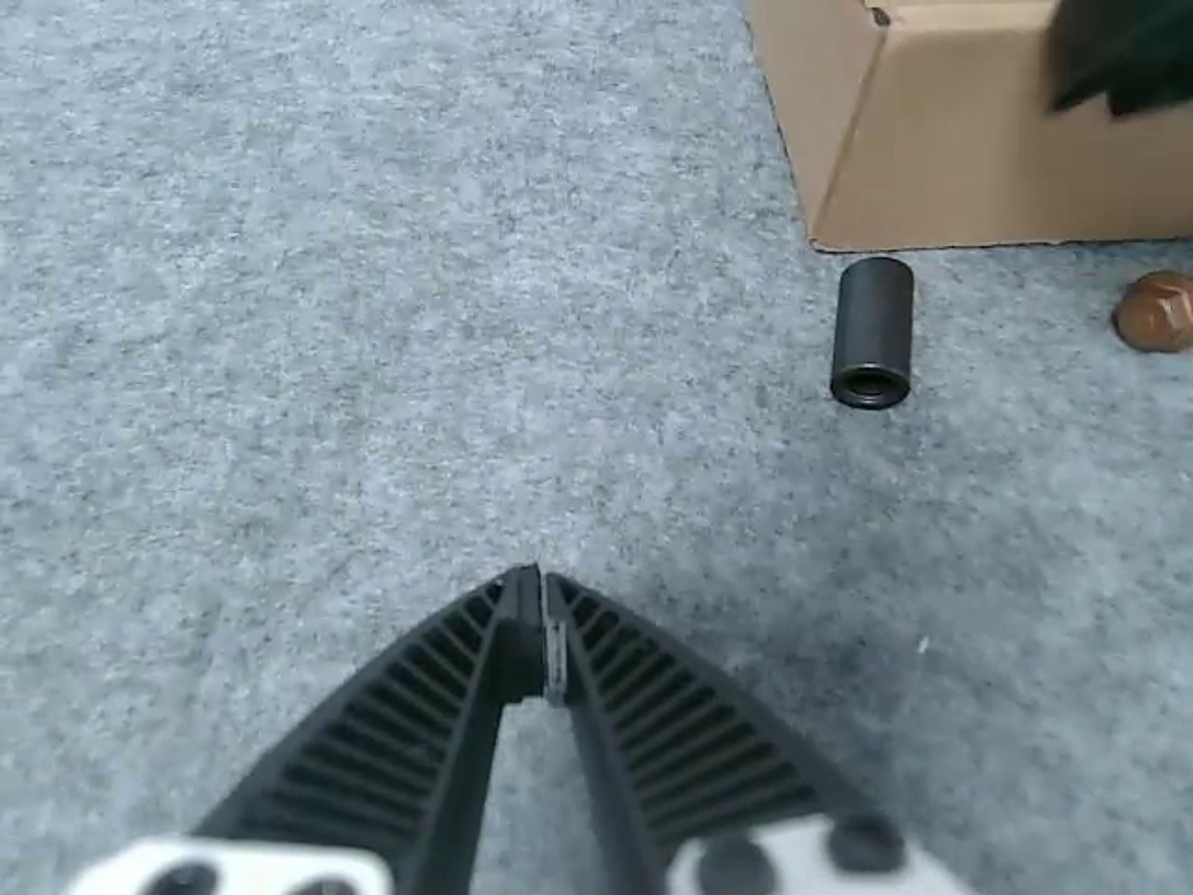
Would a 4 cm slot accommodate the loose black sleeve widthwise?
yes

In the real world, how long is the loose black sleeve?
3.8 cm

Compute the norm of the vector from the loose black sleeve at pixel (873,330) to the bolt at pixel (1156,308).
7.1 cm

